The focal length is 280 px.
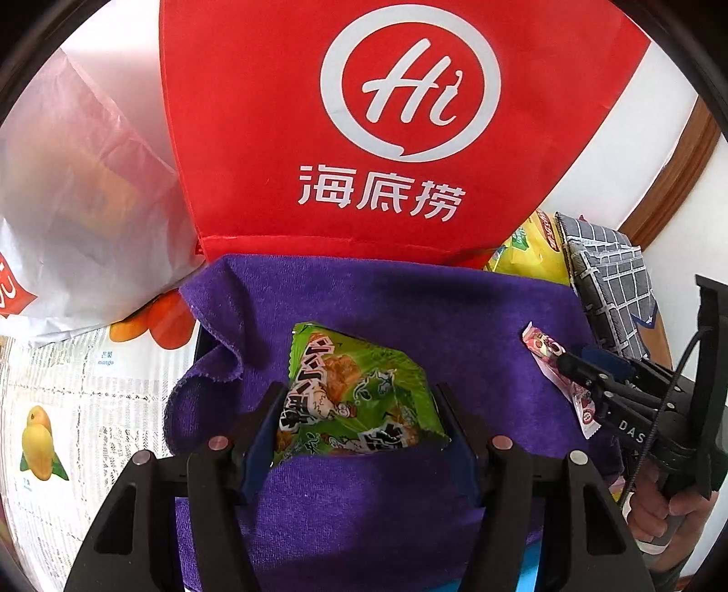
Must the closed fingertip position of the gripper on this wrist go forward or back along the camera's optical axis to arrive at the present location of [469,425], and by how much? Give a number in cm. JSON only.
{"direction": "back", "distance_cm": 5.0}

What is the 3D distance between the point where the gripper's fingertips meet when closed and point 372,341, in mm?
66

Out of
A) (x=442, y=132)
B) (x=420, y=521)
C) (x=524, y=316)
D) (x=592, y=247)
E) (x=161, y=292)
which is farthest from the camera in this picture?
(x=592, y=247)

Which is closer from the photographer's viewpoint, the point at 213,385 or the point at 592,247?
the point at 213,385

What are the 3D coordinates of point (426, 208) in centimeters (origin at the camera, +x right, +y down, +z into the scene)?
(4.0, -6.5, 15.6)

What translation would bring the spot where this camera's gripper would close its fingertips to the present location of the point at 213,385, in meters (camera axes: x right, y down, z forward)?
(-0.078, 0.002, 0.001)

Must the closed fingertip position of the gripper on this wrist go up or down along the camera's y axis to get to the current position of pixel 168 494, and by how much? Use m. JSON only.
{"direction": "down", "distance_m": 0.019}

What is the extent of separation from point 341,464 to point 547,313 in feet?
0.745

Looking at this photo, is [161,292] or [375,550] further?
[161,292]

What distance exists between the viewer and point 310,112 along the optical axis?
10.0cm

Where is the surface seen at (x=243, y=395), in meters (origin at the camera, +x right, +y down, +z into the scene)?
(-0.070, 0.048, 0.155)

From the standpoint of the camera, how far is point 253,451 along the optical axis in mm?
70

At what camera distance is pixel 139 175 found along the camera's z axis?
11.7 centimetres

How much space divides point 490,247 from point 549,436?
16.5 cm

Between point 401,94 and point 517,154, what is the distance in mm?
75

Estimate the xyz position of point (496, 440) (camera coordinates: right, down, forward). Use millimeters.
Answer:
(41, 37, 71)

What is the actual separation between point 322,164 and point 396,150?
0.124 feet

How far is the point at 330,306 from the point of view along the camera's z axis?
19.6 centimetres

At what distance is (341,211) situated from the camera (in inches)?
6.09

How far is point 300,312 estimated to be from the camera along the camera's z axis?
19.0cm

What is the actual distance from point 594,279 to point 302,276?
0.284 metres

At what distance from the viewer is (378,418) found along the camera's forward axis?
0.294ft

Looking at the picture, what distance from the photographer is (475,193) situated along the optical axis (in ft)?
0.481

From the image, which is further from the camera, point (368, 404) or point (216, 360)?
point (216, 360)

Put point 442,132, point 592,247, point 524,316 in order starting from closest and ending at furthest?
point 442,132 < point 524,316 < point 592,247

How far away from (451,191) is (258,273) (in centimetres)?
13.0

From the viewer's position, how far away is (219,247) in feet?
0.534
